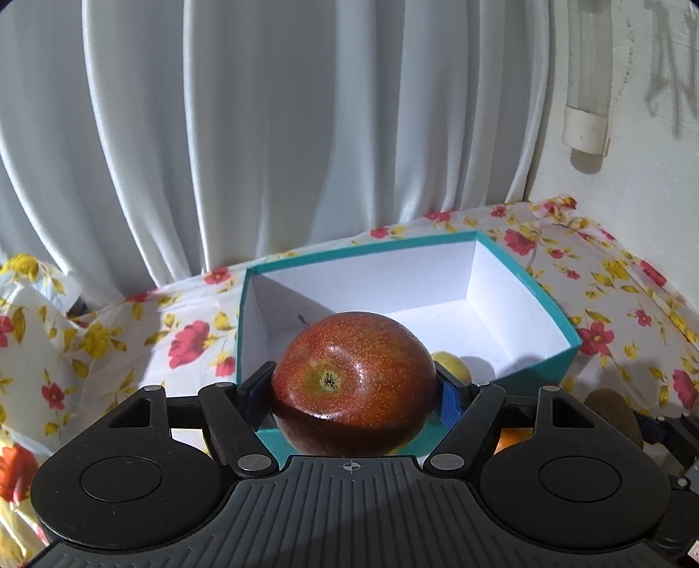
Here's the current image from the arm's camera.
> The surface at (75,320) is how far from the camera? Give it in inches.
15.6 in
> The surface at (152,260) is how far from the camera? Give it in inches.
17.6 in
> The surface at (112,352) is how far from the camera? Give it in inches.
15.4 in
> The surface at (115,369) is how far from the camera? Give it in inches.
14.5 in
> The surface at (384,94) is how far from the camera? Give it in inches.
18.2 in
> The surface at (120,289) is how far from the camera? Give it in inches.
18.6 in
